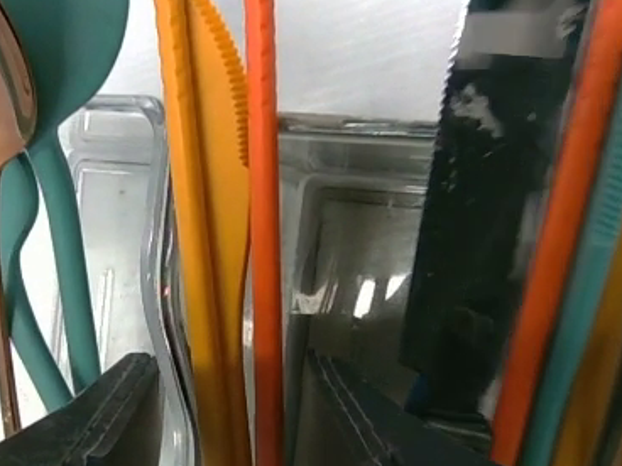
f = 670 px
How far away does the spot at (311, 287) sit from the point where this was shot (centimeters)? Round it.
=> Its depth is about 18 centimeters.
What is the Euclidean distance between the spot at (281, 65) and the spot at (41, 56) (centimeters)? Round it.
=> I'd say 8 centimeters.
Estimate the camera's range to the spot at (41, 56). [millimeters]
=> Looks like 118 millimeters.
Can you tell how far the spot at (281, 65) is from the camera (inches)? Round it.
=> I'd estimate 7 inches.
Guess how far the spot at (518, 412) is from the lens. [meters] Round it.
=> It's about 0.11 meters away.
